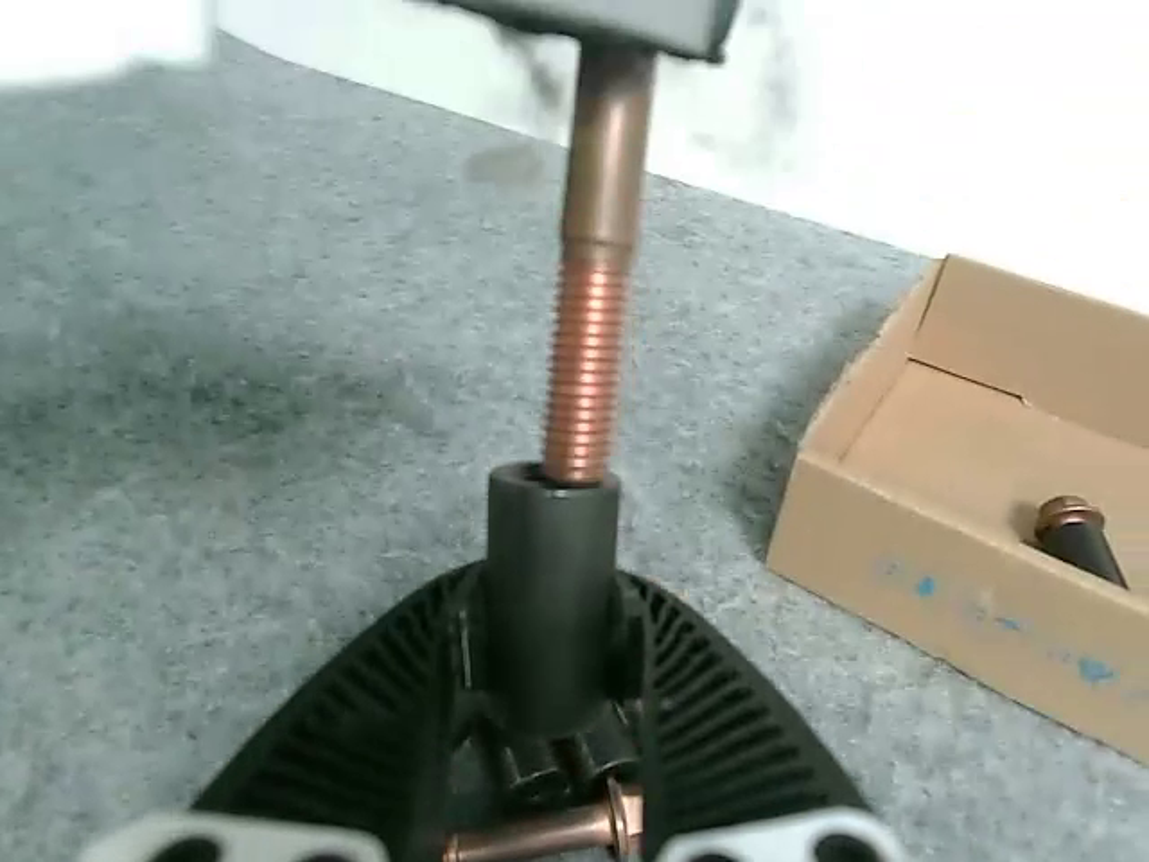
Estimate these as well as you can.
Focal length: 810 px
**Question:** Using depth, how far is the cardboard box near (995, 399) from the copper bolt near (616, 76)?
1: 0.176m
2: 0.278m
3: 0.439m
**Answer:** 2

**Question:** Give the true size of the copper bolt near (616, 76) along its longest axis.
1: 0.060m
2: 0.042m
**Answer:** 1

**Question:** As seen in the photo, which lies farther from the camera: the copper bolt near (616, 76) or the cardboard box near (995, 399)?
1: the copper bolt
2: the cardboard box
**Answer:** 2

